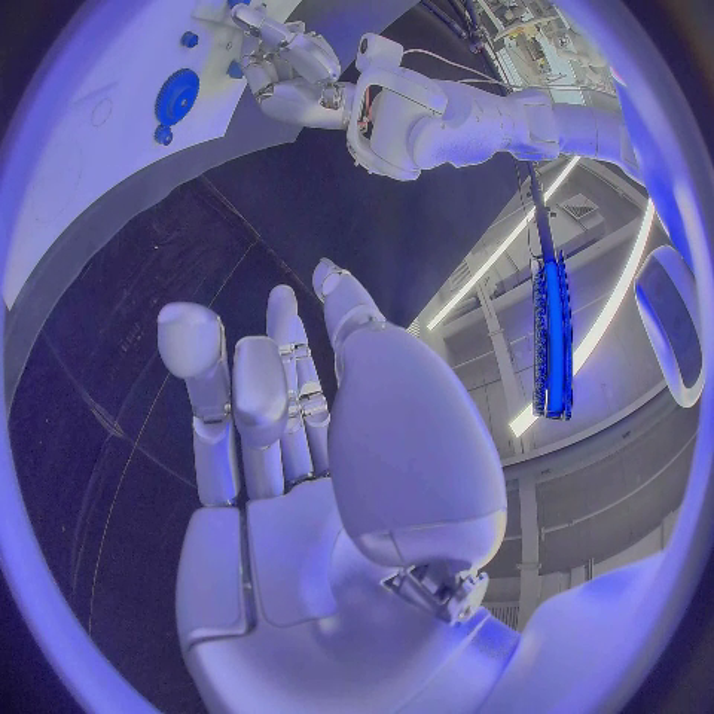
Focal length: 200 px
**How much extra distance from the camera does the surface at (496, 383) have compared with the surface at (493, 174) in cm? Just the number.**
142.5

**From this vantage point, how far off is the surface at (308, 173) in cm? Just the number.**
72.4

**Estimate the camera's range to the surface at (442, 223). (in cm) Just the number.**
101.0

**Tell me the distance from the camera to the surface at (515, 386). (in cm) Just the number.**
168.5

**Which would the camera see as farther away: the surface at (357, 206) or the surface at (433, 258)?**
surface at (433, 258)

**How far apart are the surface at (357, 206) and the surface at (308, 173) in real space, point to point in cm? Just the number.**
26.5

